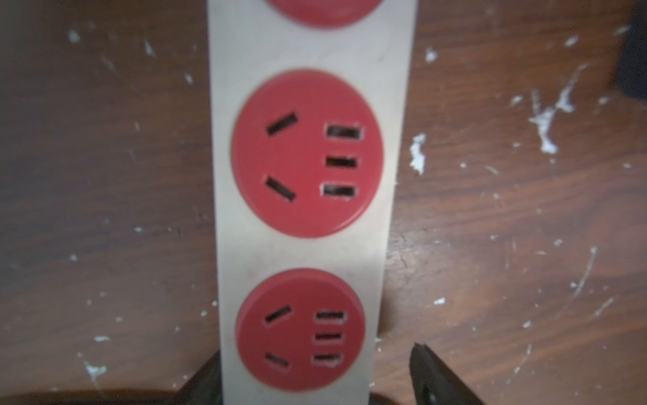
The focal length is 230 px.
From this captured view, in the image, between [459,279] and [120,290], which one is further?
[459,279]

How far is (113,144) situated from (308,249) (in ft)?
0.239

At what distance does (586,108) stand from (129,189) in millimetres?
186

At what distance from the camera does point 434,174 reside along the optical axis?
0.302 feet

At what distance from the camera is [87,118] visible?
0.072 m

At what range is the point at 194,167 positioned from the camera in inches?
3.18

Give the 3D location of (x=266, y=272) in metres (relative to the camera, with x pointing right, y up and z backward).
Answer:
(-0.016, -0.014, -0.064)

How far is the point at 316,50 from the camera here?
0.189 ft

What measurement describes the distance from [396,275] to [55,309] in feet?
0.420

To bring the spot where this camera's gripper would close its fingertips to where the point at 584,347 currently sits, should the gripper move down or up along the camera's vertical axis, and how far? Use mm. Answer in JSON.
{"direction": "down", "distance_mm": 21}

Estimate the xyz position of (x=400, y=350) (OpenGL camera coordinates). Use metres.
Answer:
(0.036, -0.057, -0.106)

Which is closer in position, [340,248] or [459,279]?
[340,248]

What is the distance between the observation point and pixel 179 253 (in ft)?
0.278

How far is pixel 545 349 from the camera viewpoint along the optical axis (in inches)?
5.10

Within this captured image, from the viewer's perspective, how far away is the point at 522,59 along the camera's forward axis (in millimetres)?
88

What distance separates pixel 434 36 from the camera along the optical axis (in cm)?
8.1

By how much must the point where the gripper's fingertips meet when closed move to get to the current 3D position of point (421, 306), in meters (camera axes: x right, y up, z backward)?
(0.045, 0.013, -0.009)

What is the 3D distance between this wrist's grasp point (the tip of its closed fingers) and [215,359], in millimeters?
41

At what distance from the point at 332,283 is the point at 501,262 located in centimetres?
9.4

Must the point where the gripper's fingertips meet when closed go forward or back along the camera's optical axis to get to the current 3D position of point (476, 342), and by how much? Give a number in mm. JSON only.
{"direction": "forward", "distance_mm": 21}

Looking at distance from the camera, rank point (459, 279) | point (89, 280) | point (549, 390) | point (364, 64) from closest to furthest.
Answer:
point (364, 64), point (89, 280), point (459, 279), point (549, 390)

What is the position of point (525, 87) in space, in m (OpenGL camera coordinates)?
(0.081, 0.050, -0.091)

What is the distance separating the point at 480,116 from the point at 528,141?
0.088 ft

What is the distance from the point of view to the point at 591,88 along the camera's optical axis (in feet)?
0.318

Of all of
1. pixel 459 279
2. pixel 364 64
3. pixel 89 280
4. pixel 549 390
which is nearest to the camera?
pixel 364 64

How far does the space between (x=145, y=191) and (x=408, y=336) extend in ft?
0.398
